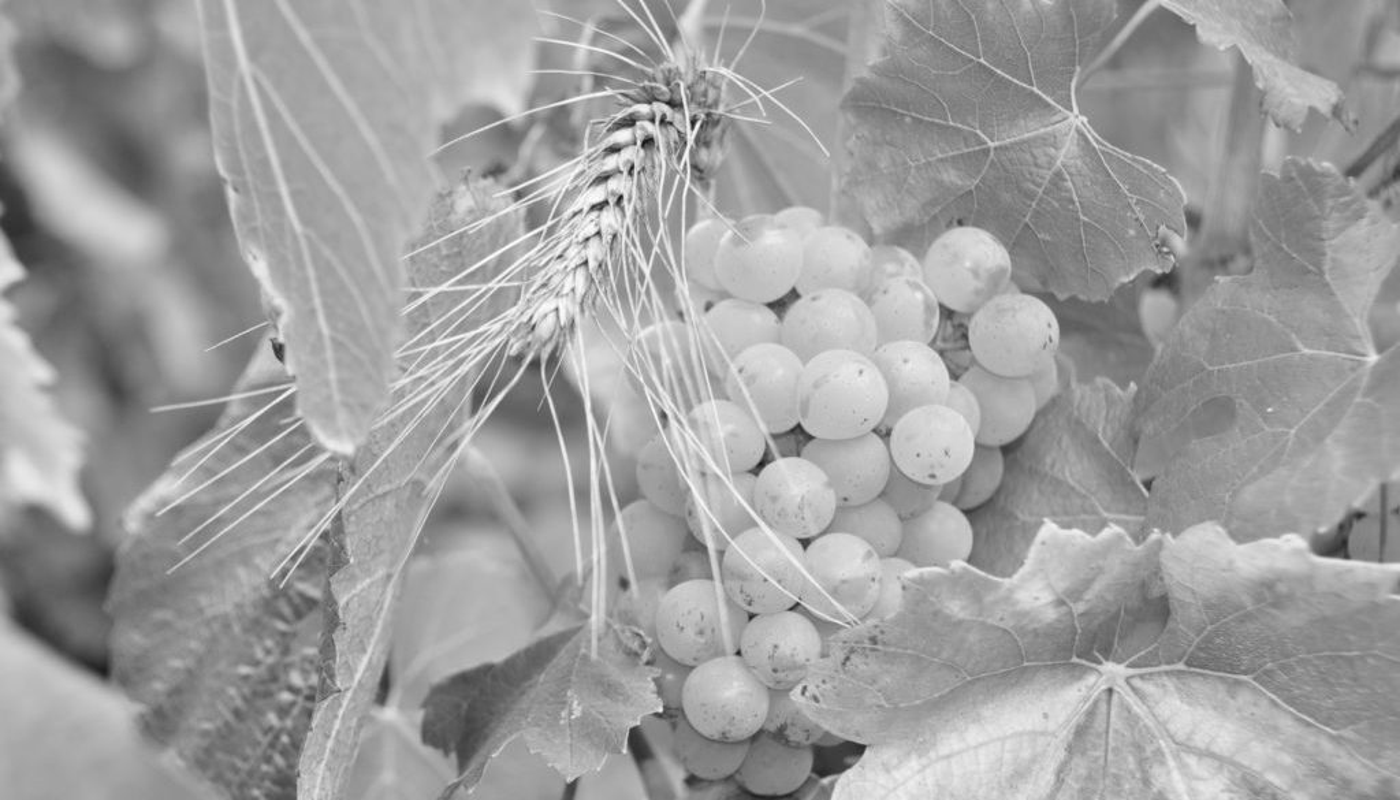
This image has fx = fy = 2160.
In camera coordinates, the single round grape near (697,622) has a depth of 350 millimetres.
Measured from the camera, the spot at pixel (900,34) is 371 millimetres away.
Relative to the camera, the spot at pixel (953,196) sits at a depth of 377 millimetres.
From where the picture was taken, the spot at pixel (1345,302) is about 349 millimetres away.
